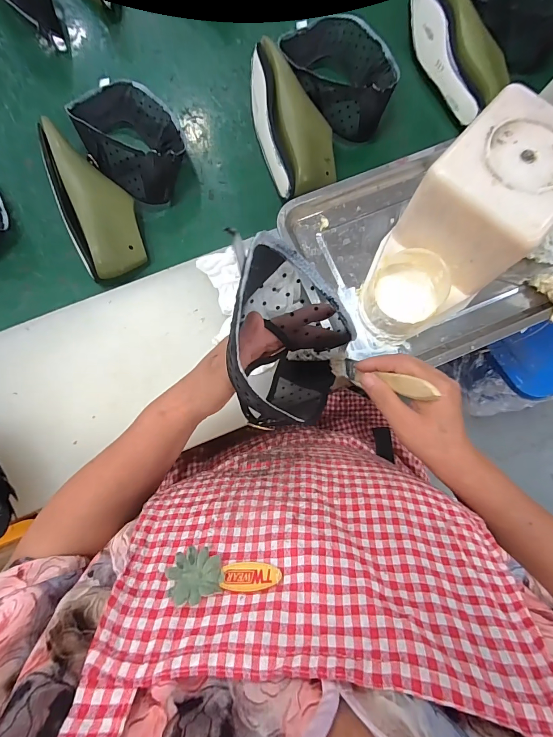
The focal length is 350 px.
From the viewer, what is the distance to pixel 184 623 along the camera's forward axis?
210mm

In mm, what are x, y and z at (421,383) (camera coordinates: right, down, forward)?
(123, 13, 294)

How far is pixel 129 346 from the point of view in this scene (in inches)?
18.83

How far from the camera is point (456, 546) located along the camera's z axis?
0.811ft

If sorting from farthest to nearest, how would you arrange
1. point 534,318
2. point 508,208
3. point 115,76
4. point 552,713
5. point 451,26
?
1. point 115,76
2. point 451,26
3. point 534,318
4. point 508,208
5. point 552,713

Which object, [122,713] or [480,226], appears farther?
[480,226]

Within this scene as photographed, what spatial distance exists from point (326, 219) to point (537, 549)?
453 millimetres

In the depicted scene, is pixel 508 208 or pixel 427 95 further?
pixel 427 95

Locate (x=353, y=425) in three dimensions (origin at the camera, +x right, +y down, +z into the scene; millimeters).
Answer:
(144, 107, 651)

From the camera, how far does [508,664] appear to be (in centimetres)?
18.6

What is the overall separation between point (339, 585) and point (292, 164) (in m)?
0.543

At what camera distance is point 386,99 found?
1.807ft

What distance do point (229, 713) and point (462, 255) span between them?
1.416ft

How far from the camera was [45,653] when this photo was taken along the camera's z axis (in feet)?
0.596

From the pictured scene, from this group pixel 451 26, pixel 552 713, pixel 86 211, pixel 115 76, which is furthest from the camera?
pixel 115 76

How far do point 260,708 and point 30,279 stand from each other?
0.615m

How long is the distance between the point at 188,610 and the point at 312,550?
0.087 metres

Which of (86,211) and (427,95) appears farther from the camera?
(427,95)

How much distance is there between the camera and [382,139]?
0.608m

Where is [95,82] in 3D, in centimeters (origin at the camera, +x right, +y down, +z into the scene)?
(-32.0, -50.4, 61.5)

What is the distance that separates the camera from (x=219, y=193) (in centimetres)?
58.3

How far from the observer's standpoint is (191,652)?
194 mm
